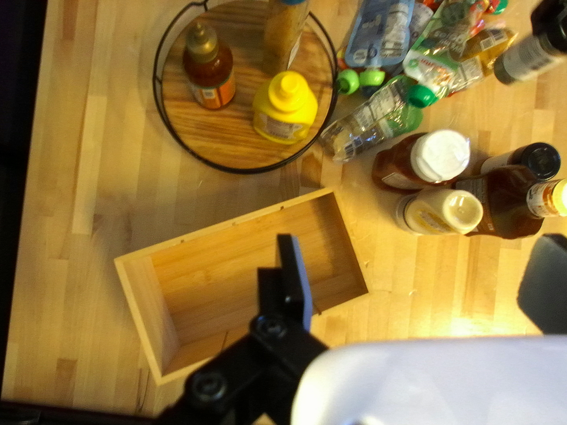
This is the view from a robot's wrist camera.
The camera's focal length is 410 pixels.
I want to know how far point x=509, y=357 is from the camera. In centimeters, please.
8.0 centimeters
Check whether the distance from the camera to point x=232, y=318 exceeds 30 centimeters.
yes
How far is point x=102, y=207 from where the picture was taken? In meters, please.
0.558 meters
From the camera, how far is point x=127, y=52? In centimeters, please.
56.8 centimeters
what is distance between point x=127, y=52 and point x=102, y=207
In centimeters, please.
22.1 centimeters
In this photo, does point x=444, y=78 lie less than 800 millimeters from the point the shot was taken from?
yes
